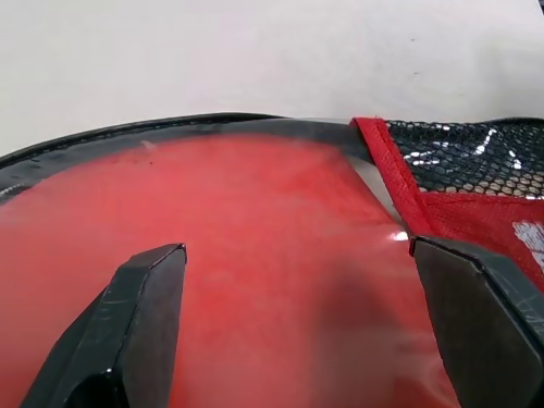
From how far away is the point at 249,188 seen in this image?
0.151 metres

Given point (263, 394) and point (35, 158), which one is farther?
point (35, 158)

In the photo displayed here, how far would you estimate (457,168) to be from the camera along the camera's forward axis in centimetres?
16.3

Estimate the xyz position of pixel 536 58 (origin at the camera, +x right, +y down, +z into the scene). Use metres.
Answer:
(0.168, -0.093, 0.276)

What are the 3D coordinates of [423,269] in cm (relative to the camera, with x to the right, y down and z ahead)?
(3.5, 1.5, 10.1)

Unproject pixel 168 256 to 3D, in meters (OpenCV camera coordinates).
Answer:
(-0.021, 0.011, 0.087)

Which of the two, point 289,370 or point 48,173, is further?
point 48,173

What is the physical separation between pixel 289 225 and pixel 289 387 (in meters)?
0.054

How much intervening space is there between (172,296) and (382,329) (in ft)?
0.188

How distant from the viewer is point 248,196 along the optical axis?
0.149 m

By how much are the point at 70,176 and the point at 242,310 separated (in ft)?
0.272

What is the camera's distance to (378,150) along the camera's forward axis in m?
0.167

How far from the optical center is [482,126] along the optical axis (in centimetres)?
18.3

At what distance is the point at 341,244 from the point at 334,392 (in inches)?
1.85

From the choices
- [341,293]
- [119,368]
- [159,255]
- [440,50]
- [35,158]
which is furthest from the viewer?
[440,50]

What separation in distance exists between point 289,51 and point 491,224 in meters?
0.172

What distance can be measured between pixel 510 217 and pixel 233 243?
96 millimetres

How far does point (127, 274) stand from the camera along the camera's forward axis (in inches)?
3.00

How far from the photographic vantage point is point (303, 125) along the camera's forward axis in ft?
0.591

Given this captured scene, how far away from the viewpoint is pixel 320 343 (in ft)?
0.360

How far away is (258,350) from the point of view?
10.8cm

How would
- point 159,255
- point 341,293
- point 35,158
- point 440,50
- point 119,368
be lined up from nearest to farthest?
point 119,368 → point 159,255 → point 341,293 → point 35,158 → point 440,50
